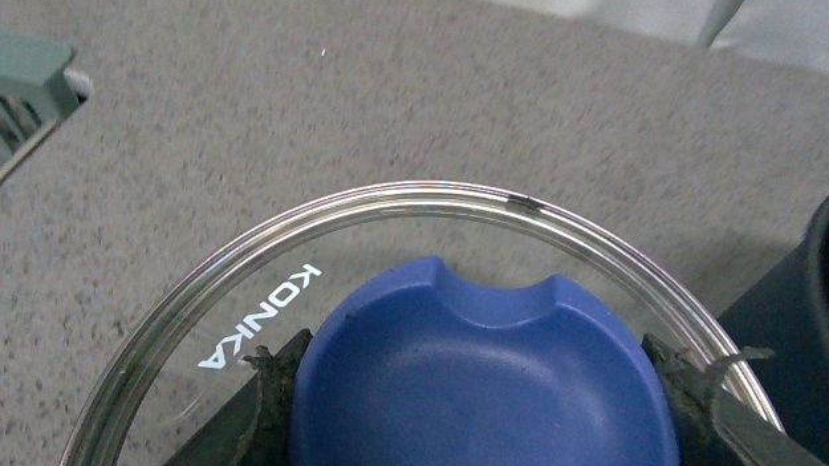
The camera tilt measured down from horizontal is 50 degrees.
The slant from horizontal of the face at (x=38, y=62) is 6 degrees.
